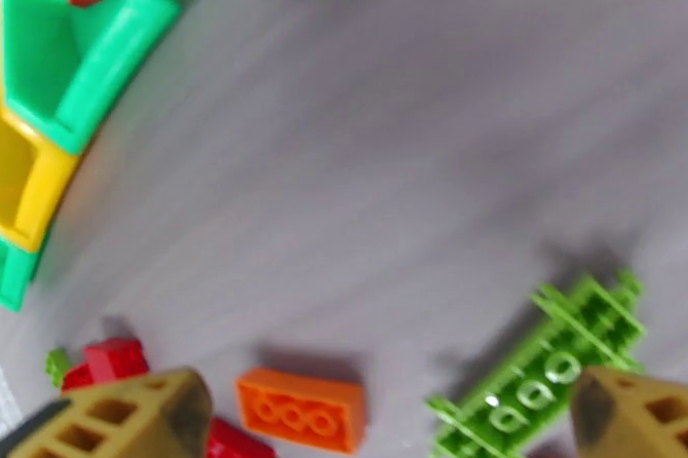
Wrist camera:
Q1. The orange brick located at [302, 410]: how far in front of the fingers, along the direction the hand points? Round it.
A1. 5 cm

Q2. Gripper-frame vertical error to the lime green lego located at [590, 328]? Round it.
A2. down: 3 cm

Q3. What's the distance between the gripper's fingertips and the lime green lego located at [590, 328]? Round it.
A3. 9 cm

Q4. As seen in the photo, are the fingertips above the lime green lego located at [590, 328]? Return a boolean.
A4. false

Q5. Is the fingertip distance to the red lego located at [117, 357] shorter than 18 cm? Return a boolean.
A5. false

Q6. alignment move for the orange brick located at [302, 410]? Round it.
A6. left: 5 cm, down: 9 cm

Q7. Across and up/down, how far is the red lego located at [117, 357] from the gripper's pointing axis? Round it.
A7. left: 19 cm, down: 12 cm

